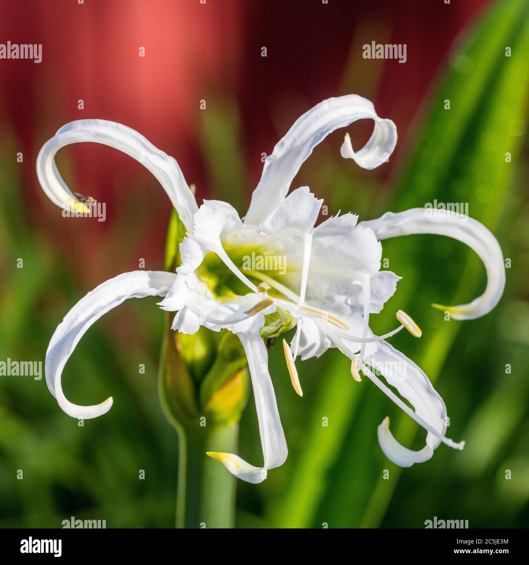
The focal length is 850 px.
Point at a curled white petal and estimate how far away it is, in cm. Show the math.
Pixel: (123, 144)
Edges: (42, 146), (185, 179)
Apparent size = √((185 - 42)² + (179 - 146)²) = 147 px
True size ≈ 3.5 cm
Distance from the camera = focal length · true size / apparent size = 850 · 3.5 / 147 = 20.2 cm
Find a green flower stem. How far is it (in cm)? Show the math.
Pixel: (205, 478)
Edges: (204, 526), (207, 426)
Apparent size = √((207 - 204)² + (526 - 426)²) = 100 px
True size ≈ 2.6 cm
Distance from the camera = focal length · true size / apparent size = 850 · 2.6 / 100 = 22.1 cm
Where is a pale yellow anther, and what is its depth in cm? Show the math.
Pixel: (292, 368)
Edges: (283, 340), (300, 395)
Apparent size = √((300 - 283)² + (395 - 340)²) = 58 px
True size ≈ 1.3 cm
Distance from the camera = focal length · true size / apparent size = 850 · 1.3 / 58 = 19.1 cm
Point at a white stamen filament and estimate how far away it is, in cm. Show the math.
Pixel: (303, 285)
Edges: (294, 360), (311, 231)
Apparent size = √((311 - 294)² + (360 - 231)²) = 130 px
True size ≈ 3.0 cm
Distance from the camera = focal length · true size / apparent size = 850 · 3.0 / 130 = 19.6 cm
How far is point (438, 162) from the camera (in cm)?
25.2
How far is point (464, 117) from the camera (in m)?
0.255
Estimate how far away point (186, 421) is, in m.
0.208
